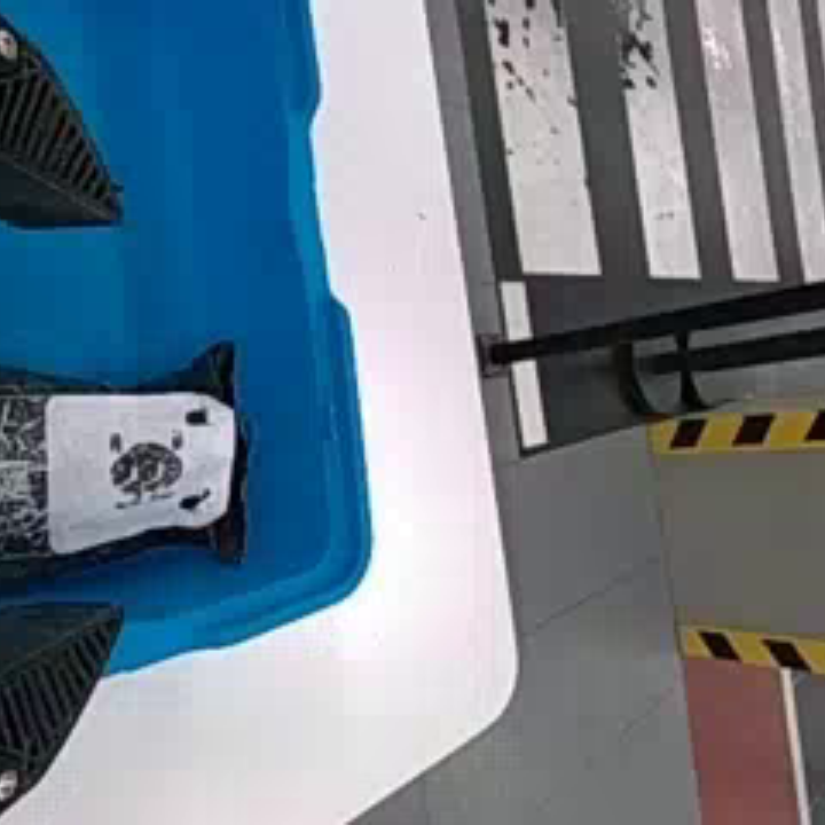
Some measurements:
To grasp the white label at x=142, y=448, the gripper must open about 0.063 meters.
